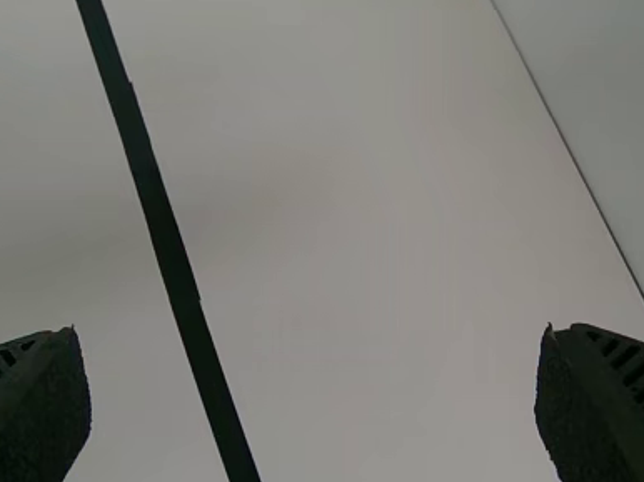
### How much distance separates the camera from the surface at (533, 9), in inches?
20.2 in.

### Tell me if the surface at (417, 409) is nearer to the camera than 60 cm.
Yes.

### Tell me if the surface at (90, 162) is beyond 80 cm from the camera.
No.

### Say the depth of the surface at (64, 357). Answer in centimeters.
10.9 cm.

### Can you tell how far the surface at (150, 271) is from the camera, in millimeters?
448 mm.

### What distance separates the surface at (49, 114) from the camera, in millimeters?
489 mm.

